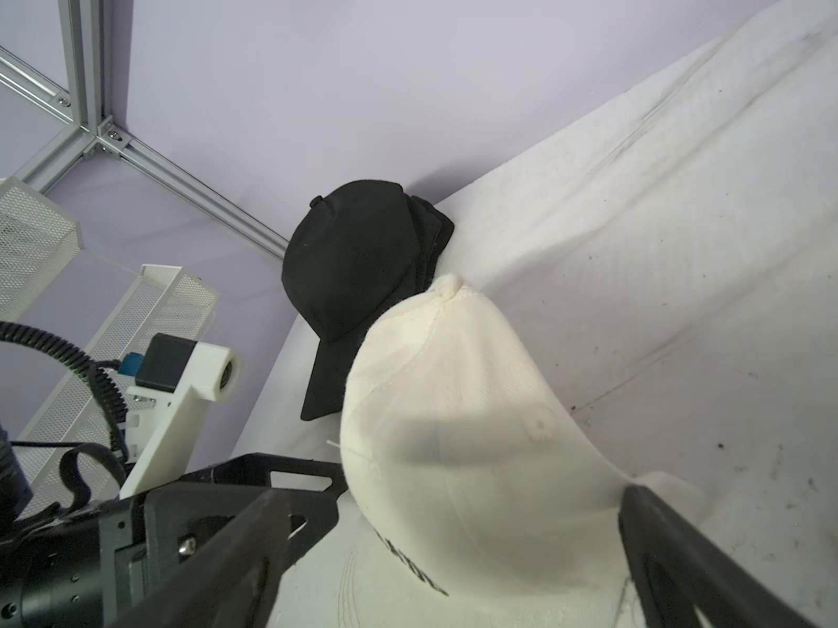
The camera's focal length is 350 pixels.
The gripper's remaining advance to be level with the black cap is 253 mm.
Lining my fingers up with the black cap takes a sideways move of 76 mm left.
